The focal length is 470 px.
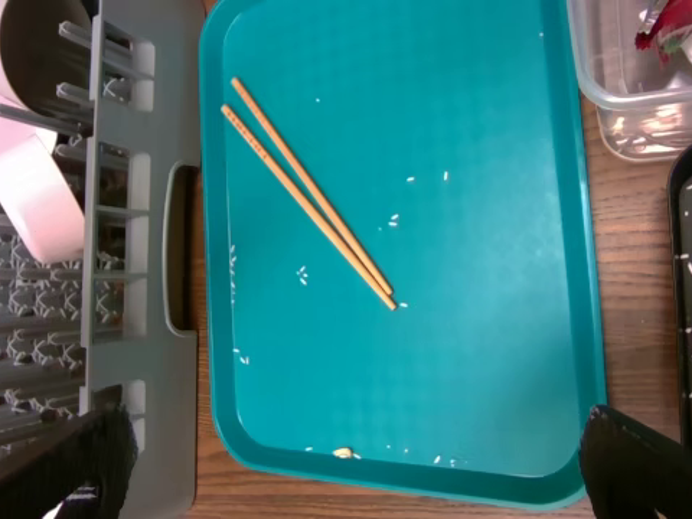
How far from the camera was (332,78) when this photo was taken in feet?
1.225

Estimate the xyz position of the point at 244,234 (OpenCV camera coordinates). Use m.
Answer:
(-0.088, -0.022, 0.410)

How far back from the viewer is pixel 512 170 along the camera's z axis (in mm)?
304

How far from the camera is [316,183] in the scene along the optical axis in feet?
1.232

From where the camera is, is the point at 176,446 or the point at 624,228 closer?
the point at 624,228

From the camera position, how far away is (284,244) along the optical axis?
38.9 cm

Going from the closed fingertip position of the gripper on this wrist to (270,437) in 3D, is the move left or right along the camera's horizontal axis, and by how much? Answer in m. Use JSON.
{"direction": "left", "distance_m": 0.064}

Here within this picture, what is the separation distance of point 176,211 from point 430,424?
0.282 metres

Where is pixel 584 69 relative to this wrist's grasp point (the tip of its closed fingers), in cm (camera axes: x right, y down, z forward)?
(10.0, -11.5, 10.1)

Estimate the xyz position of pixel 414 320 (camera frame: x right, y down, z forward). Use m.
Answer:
(0.049, 0.044, 0.332)

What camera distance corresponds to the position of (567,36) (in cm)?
28.3

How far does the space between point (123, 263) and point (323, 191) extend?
0.178m

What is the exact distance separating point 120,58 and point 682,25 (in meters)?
0.382

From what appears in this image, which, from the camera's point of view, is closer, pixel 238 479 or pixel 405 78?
pixel 405 78

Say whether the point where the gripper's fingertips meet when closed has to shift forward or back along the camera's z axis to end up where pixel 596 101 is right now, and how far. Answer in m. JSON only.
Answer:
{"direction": "forward", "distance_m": 0.099}

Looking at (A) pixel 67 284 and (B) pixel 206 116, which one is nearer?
(B) pixel 206 116

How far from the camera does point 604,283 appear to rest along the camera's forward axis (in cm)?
27.9

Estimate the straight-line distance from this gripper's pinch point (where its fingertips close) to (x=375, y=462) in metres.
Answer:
0.273

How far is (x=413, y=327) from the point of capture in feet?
1.091

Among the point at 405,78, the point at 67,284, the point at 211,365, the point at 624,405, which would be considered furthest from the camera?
the point at 67,284

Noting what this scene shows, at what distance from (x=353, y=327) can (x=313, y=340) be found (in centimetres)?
3.8

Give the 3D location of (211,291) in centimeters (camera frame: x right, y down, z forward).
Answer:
(-11.8, 2.9, 41.3)

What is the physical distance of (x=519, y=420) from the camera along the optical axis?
0.296 metres

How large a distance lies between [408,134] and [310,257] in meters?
0.121

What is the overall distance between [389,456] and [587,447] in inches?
10.53

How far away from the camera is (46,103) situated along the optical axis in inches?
15.83

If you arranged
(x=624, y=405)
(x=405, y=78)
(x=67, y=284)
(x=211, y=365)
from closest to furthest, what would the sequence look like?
(x=624, y=405) < (x=405, y=78) < (x=211, y=365) < (x=67, y=284)
